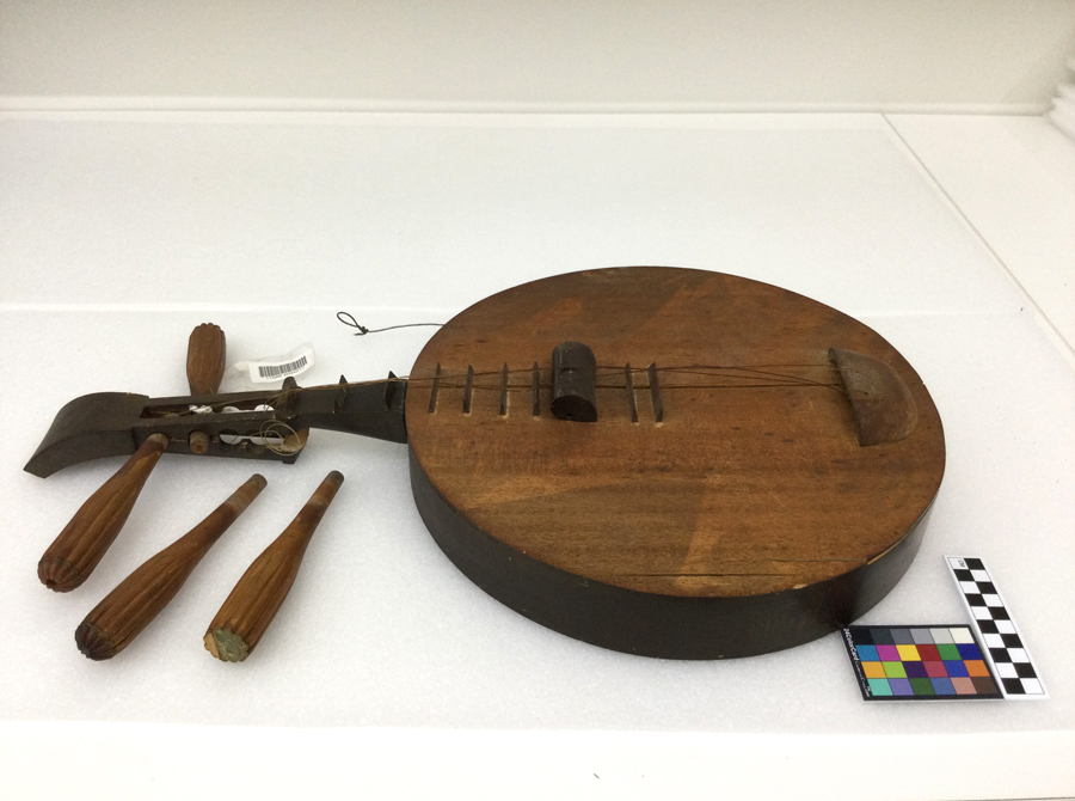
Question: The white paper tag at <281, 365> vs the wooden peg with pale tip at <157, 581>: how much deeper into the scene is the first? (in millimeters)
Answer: Around 186 mm.

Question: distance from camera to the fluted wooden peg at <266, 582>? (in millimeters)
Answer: Around 872 mm.

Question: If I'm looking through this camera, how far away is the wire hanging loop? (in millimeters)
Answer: Around 1128 mm.

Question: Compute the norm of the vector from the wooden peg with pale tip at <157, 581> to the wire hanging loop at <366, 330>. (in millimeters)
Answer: Around 326 mm.

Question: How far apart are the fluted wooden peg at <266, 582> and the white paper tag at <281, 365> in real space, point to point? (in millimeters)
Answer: Around 240 mm.

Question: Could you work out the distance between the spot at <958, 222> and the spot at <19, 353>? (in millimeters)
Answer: Around 881 mm.

